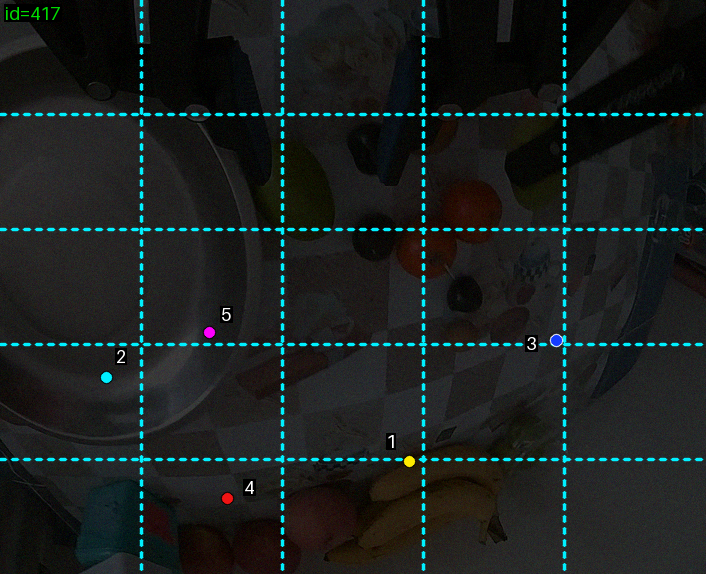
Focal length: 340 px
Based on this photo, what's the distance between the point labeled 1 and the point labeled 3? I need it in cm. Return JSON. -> {"value_cm": 21.4}
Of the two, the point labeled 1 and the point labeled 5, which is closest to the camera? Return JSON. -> {"value": "point labeled 5"}
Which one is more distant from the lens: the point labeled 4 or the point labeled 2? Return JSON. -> {"value": "point labeled 4"}
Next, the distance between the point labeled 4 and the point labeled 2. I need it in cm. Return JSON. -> {"value_cm": 17.6}
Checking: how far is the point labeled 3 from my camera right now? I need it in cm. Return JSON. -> {"value_cm": 34.3}
